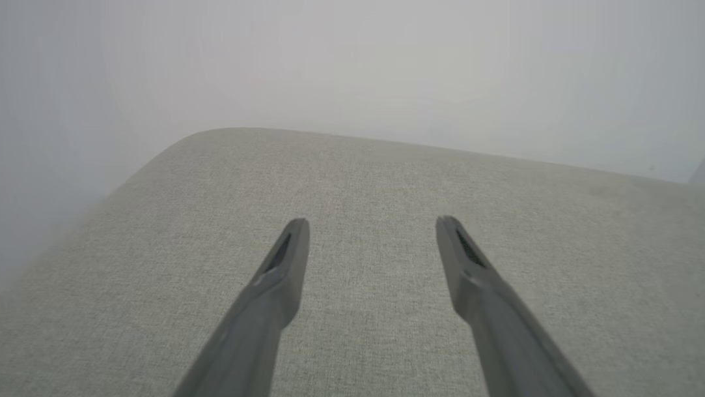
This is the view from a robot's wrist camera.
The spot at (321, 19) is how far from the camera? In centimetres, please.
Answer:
Approximately 47.9 cm.
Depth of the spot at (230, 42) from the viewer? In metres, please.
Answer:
Roughly 0.503 m.
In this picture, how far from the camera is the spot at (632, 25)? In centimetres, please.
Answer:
The depth is 46.5 cm.
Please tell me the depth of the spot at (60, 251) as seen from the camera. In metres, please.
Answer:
Estimated at 0.260 m.
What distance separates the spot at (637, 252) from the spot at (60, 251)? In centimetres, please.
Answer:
Close to 49.9 cm.
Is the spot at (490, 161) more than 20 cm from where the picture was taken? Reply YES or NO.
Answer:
YES
